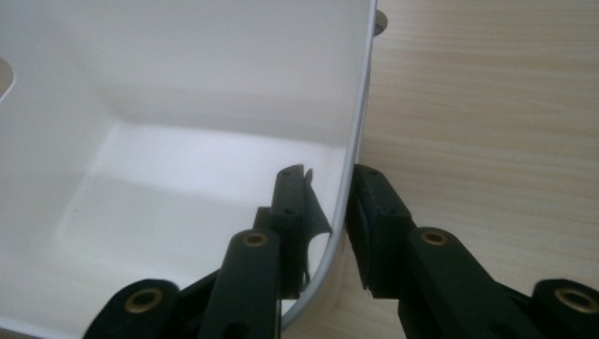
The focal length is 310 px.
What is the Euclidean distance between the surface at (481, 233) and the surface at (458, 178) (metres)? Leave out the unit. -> 0.043
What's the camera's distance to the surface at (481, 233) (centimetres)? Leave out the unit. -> 21.2
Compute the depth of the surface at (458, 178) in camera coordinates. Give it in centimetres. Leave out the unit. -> 23.2
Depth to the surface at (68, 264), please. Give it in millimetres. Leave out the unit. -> 237
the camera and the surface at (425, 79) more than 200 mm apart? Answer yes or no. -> Yes.
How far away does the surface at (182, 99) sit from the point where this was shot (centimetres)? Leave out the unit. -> 26.9
